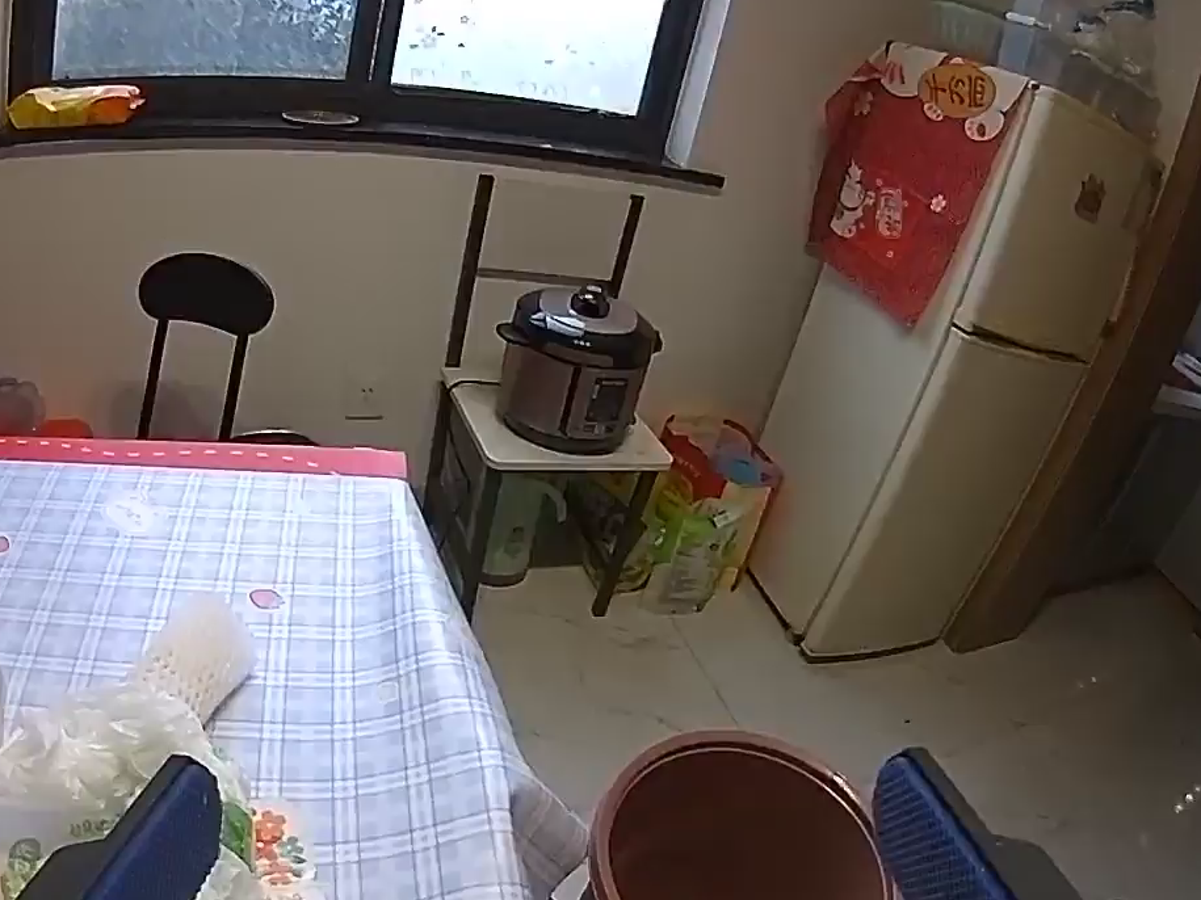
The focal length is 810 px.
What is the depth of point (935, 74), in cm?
130.4
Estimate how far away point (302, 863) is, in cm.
46.2
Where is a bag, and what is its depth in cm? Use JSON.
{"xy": [82, 752], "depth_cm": 37.1}
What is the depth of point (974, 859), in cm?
8.1
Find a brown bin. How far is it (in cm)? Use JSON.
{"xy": [731, 887], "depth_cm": 69.9}
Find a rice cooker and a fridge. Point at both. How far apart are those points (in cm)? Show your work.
Rice cooker: pixel (579, 366), depth ≈ 140.3 cm
Fridge: pixel (952, 390), depth ≈ 141.1 cm
Offset across the image ≈ 73.1 cm
Depth offset = 141.1 - 140.3 = 0.8 cm
Distance = sqrt(offset across the image^2 + depth offset^2) = sqrt(73.1^2 + 0.8^2) = 73.1 cm
